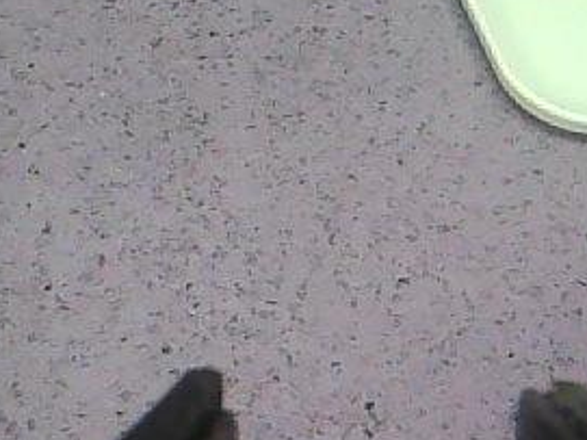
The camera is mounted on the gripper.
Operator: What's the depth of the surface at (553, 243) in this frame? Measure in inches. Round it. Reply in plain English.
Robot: From the viewpoint of this photo, the surface at (553, 243) is 13 in away.
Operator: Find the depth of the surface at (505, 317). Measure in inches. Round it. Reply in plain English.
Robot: The depth of the surface at (505, 317) is 12 in.
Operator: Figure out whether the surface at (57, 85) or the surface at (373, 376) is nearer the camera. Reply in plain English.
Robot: Checking the surface at (373, 376) against the surface at (57, 85), the one with less depth is the surface at (373, 376).
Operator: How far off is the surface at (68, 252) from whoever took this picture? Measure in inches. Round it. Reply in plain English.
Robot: The camera sees the surface at (68, 252) at a depth of 13 in.
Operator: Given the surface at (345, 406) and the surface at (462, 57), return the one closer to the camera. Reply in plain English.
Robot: Of the two, the surface at (345, 406) and the surface at (462, 57), the one nearest the camera is the surface at (345, 406).
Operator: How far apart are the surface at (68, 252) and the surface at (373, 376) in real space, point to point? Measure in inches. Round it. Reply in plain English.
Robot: The segment joining the surface at (68, 252) and the surface at (373, 376) has a length of 4 in.
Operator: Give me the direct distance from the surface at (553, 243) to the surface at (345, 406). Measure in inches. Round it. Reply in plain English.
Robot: Between the surface at (553, 243) and the surface at (345, 406), the distance is 3 in.
